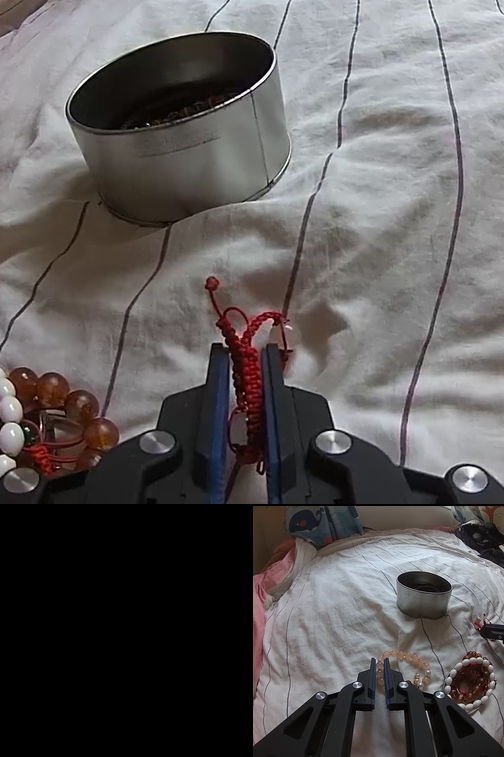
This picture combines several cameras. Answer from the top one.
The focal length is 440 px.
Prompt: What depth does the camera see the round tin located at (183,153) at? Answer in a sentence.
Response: From where the picture was taken, the round tin located at (183,153) is about 15.5 centimetres away.

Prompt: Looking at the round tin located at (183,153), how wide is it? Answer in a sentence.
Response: For the round tin located at (183,153), the width is 8.6 centimetres.

